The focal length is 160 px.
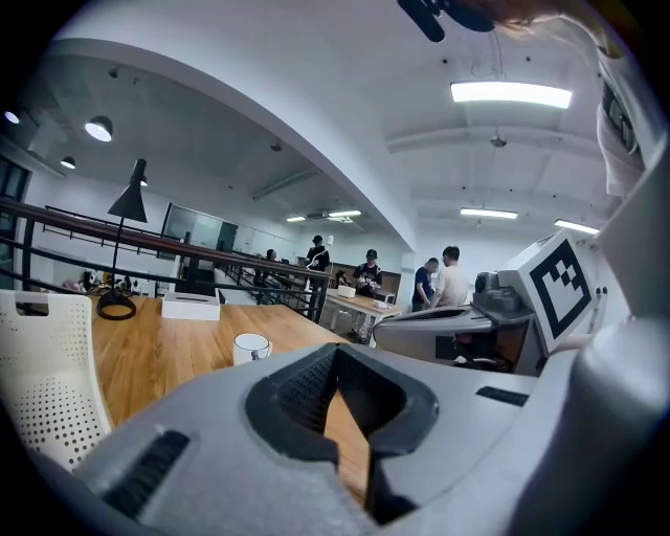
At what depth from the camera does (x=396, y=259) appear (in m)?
4.694

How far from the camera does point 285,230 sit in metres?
5.835

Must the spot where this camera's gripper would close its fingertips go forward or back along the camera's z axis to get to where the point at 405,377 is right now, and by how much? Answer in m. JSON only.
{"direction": "back", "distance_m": 0.052}

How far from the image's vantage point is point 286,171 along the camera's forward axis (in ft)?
11.657

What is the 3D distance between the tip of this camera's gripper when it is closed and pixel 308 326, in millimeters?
658

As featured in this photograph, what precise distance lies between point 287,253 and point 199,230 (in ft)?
10.845

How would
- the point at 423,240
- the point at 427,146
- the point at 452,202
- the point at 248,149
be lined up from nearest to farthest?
the point at 427,146 < the point at 248,149 < the point at 452,202 < the point at 423,240

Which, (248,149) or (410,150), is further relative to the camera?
(248,149)

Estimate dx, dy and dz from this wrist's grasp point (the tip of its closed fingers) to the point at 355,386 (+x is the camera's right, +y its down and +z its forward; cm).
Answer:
(0.5, 1.9, -2.9)

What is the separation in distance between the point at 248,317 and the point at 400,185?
3.580 metres

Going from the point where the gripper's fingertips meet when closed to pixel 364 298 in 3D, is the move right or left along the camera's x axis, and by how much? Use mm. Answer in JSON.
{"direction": "right", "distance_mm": 425}

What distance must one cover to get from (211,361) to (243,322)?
273mm

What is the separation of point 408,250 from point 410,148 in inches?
108.85

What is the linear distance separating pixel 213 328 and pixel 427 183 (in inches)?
163.64

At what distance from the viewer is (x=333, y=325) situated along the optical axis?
2.720m

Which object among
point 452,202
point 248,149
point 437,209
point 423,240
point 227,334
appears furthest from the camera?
point 423,240

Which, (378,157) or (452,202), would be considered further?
(452,202)

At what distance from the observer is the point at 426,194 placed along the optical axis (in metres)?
3.333

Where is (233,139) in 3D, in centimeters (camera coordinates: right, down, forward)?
(-207.2, -262.6, 240.9)

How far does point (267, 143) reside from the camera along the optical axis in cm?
259.4

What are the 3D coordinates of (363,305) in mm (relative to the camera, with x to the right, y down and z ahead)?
(326, 429, 1688)

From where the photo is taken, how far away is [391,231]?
3.178 meters

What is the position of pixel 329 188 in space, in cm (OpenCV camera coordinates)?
(-13.7, -218.1, 417.8)

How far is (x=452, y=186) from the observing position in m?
2.801

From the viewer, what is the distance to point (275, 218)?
578.9 cm

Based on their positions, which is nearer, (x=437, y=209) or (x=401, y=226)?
(x=401, y=226)

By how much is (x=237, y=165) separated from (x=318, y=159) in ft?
11.199
